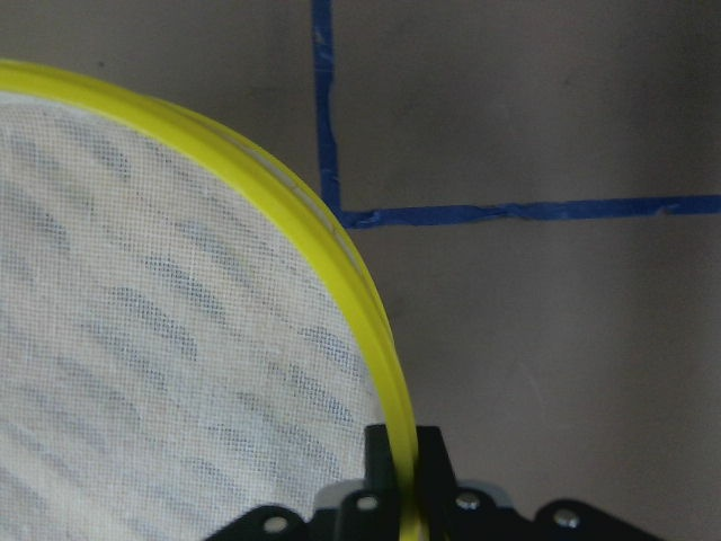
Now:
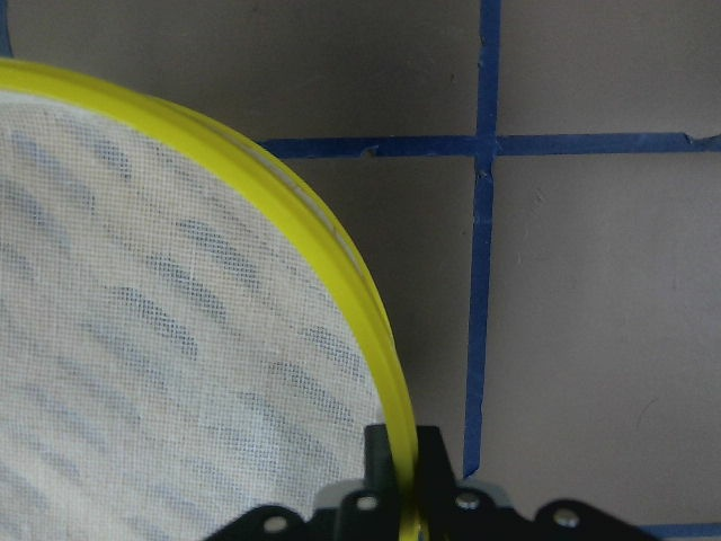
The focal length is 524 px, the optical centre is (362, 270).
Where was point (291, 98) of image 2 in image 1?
[595, 162]
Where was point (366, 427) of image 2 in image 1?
moved
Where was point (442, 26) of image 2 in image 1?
out of view
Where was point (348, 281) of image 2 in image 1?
moved
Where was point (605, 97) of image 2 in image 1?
out of view
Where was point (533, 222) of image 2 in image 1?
out of view
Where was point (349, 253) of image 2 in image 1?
moved
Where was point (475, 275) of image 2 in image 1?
out of view
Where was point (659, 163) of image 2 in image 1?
out of view
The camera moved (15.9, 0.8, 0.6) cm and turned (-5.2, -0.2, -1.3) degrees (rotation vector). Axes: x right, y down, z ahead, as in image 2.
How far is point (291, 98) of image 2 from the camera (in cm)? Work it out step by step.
Match in image 1: (595, 162)
Lens distortion: small
Without the rotation = (595, 162) rotated by (5.2, 0.2, 1.3) degrees = (606, 117)
Parallax in x = 606 − 291 = 315 px
Pixels from centre = 606 − 362 = 244 px
Depth = (focal length × move right − pixels from centre × move ahead) ÷ parallax = (524 × 15.9 − 244 × 0.6) ÷ 315 = (8331.6 − 146.4) ÷ 315 = 8185.2 ÷ 315 = 26.0 cm
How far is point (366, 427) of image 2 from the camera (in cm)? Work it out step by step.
Match in image 1: it moved, so can't triangulate
Depth by eye ≈ 15.8 cm
